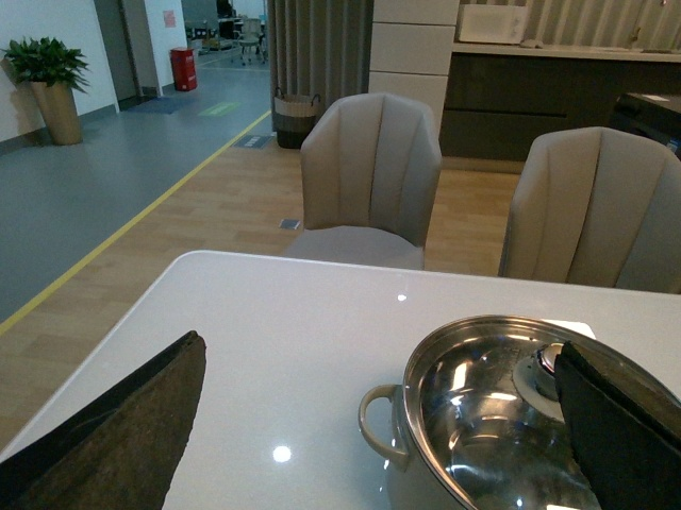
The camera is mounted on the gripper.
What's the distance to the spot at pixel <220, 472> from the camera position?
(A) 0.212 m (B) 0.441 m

(B) 0.441 m

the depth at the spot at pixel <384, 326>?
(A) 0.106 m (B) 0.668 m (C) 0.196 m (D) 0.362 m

(B) 0.668 m

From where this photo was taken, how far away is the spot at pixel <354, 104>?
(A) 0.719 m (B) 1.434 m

(B) 1.434 m

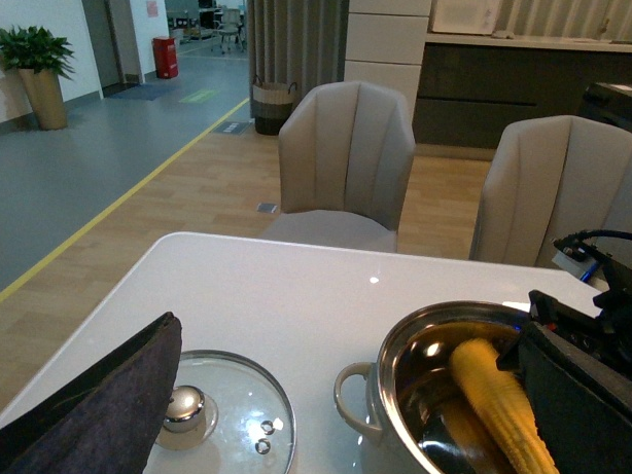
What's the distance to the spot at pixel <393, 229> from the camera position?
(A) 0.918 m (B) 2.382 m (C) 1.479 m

(C) 1.479 m

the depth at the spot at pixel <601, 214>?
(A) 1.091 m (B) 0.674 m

(A) 1.091 m

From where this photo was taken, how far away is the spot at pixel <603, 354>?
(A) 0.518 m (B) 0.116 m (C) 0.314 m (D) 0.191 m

(C) 0.314 m

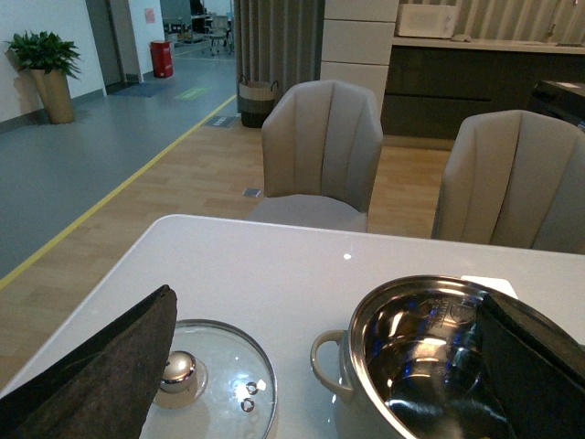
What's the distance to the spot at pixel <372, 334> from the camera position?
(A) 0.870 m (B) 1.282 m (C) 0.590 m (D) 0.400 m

(D) 0.400 m

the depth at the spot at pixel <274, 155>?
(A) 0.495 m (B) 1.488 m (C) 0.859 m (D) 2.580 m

(B) 1.488 m

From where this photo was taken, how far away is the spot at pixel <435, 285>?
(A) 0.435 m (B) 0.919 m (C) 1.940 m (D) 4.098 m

(A) 0.435 m

